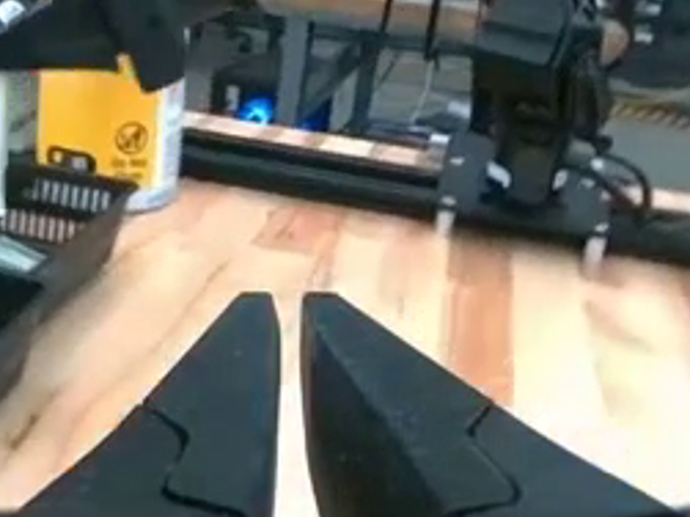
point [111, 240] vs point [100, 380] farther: point [111, 240]
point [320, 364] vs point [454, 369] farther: point [454, 369]
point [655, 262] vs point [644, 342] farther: point [655, 262]
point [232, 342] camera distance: 90 millimetres
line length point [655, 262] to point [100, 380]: 430 millimetres
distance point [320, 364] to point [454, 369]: 414 millimetres
